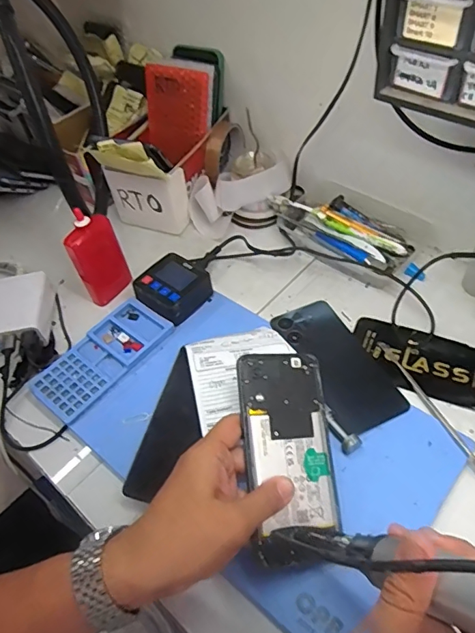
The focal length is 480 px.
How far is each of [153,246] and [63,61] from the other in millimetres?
319

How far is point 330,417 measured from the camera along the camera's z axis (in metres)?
0.439

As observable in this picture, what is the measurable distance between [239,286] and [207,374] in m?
0.162

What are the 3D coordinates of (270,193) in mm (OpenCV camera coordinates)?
(43, -159, 621)

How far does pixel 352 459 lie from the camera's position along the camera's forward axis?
426mm

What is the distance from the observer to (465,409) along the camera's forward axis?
45.2 cm

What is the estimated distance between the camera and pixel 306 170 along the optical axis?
0.637m

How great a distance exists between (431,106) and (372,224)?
0.234 meters

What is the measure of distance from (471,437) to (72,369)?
1.302 feet

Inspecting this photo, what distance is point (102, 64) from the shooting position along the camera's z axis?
704mm

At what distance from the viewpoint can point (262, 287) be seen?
1.899ft

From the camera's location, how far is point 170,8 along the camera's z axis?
70.6 centimetres

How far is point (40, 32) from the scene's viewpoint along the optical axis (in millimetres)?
646

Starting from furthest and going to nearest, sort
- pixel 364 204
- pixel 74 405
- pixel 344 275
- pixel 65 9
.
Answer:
pixel 65 9, pixel 364 204, pixel 344 275, pixel 74 405

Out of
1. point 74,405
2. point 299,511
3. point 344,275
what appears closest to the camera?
point 299,511

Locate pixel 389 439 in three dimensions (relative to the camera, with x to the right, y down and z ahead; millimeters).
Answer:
(138, 112, 436)

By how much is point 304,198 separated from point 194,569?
47.8 cm

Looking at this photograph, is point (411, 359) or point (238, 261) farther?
point (238, 261)

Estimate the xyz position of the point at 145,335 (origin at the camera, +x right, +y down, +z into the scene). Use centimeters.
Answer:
(-10.1, 2.1, 52.5)

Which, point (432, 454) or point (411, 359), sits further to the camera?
point (411, 359)

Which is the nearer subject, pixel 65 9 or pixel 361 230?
pixel 361 230

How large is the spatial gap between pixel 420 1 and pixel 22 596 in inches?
18.79

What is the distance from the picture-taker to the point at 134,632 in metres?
0.526
